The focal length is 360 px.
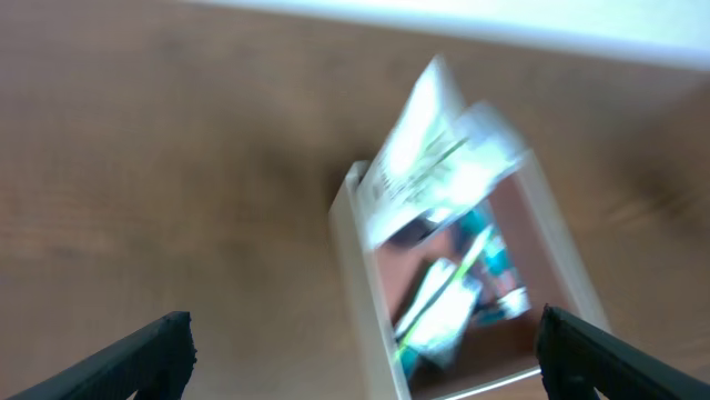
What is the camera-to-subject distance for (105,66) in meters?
0.395

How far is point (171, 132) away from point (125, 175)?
0.208ft

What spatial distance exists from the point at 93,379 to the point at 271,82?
1.386ft

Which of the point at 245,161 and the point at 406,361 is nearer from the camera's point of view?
the point at 406,361

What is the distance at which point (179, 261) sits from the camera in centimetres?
33.1

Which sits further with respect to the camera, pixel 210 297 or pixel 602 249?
pixel 602 249

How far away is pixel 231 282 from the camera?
1.101 feet

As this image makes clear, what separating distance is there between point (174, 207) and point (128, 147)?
0.272 ft

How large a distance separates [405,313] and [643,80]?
669 millimetres

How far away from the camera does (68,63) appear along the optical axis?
385mm

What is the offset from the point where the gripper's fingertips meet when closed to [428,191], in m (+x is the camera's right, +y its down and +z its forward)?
(0.046, -0.040, 0.139)

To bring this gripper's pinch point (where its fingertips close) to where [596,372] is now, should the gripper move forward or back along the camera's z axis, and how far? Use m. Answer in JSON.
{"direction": "back", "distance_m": 0.027}

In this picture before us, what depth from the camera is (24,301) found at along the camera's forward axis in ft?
0.949

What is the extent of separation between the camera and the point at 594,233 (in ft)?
1.559

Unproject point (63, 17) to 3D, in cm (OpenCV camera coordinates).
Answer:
(-33.6, -21.0, 40.7)

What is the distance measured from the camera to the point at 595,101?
597mm

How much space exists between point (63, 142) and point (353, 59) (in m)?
0.345

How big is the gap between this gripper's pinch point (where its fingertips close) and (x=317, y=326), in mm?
260

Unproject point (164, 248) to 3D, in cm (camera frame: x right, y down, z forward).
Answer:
(-18.0, 4.4, 33.3)

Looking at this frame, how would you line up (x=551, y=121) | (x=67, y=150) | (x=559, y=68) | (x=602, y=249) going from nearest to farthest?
(x=67, y=150) < (x=602, y=249) < (x=551, y=121) < (x=559, y=68)

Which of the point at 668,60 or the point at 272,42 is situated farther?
the point at 668,60

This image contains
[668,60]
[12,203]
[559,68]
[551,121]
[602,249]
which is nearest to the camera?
[12,203]

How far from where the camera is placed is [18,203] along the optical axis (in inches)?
12.49

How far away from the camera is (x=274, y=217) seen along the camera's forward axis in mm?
373

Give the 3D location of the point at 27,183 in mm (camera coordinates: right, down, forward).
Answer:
(-303, -16, 326)

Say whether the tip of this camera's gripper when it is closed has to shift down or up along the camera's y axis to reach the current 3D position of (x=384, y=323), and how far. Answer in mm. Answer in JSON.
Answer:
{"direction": "down", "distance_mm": 59}

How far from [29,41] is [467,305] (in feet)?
1.761
